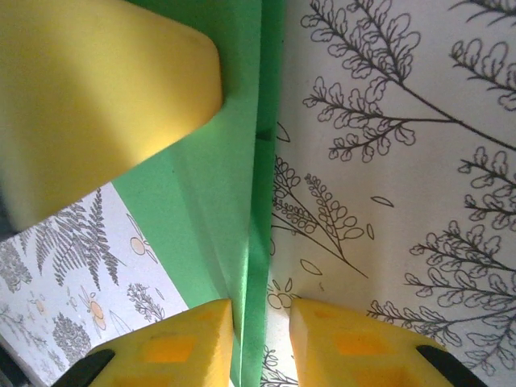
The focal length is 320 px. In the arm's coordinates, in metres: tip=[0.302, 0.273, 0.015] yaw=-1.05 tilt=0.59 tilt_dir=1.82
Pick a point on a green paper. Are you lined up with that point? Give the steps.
Green paper: pixel (187, 197)
Spot straight below the gripper: (269, 307)
Offset right in the image ≈ -0.028 m
Offset up in the image ≈ 0.031 m
Image right, in the arm's axes = (cos(yaw), sin(yaw)) = (cos(-1.05), sin(-1.05)) = (0.498, -0.867)
Image up, in the arm's axes = (-sin(yaw), cos(yaw)) = (0.867, 0.498)
Move = offset right × image right + offset up × image up = -0.028 × (0.498, -0.867) + 0.031 × (0.867, 0.498) = (0.013, 0.040) m
Goal = tip + move = (0.302, 0.273) + (0.013, 0.040) = (0.315, 0.313) m
Length of the move = √(0.013² + 0.040²) = 0.042 m
Lined up (within 0.02 m)? 0.042 ≥ 0.02, so no
